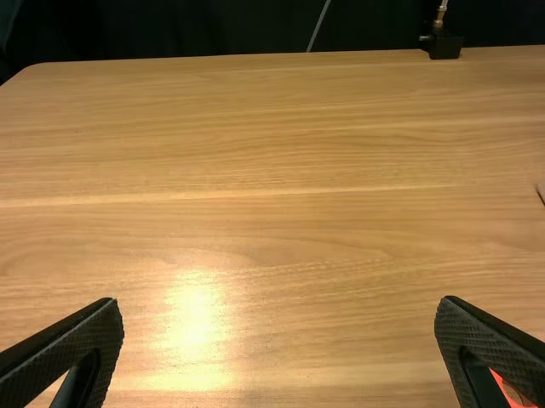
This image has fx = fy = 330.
What's the range from the camera to the surface at [261, 121]? Tell me briefly.
=> Roughly 40.5 cm from the viewpoint.
Which is the far one, the surface at [407, 27] or the surface at [381, 237]? Tell me briefly.
=> The surface at [407, 27] is more distant.
Quick one: depth of the surface at [233, 75]? Tell me briefly.
=> Maybe 50.5 cm.
depth of the surface at [143, 76]
Tell me briefly.
=> The surface at [143, 76] sits about 51.3 cm away.
